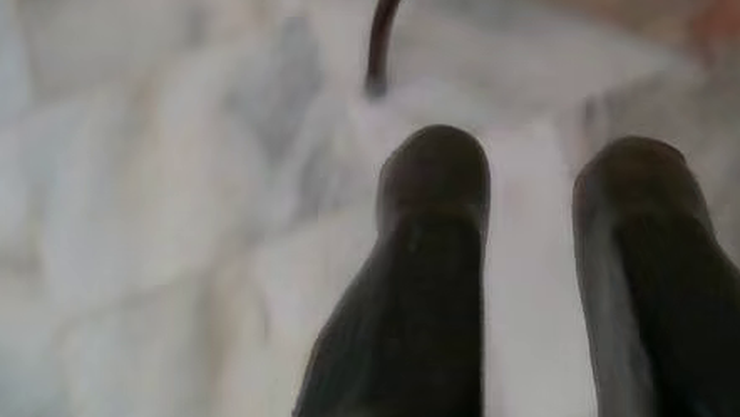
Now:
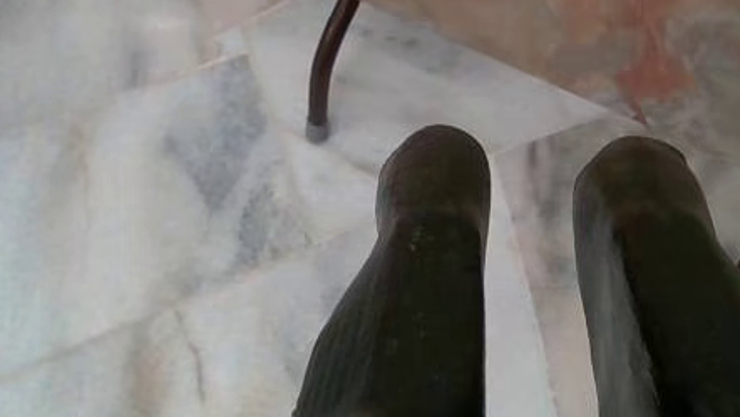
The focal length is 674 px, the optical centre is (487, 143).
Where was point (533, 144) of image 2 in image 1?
[589, 100]
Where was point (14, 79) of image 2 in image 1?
[82, 37]
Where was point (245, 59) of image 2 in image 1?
[304, 19]
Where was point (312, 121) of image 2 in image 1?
[370, 76]
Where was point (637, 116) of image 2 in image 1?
[705, 61]
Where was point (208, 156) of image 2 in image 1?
[269, 111]
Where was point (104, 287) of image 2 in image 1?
[173, 236]
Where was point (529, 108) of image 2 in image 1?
[585, 64]
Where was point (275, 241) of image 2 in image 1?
[335, 194]
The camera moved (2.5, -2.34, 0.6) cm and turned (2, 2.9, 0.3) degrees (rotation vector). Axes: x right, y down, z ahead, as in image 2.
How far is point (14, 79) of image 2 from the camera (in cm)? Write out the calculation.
Match in image 1: (82, 37)
Lens distortion: too large to triangulate
Depth ≈ 80.2 cm
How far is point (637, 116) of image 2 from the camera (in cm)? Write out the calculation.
Match in image 1: (705, 61)
Lens distortion: small
With the camera's turn undone = (705, 61) rotated by (-2, -2.9, -0.3) degrees = (667, 85)
Shift in y = 85 - 116 = -31 px
Pixels from centre = 85 - 143 = -58 px
Depth = (focal length × move down - pixels from centre × move ahead) / shift = (674 × (-2.34) - (-58) × 0.6) / (-31) = (-1577.16 - (-34.8)) / (-31) = -1542.36 / (-31) = 49.8 cm
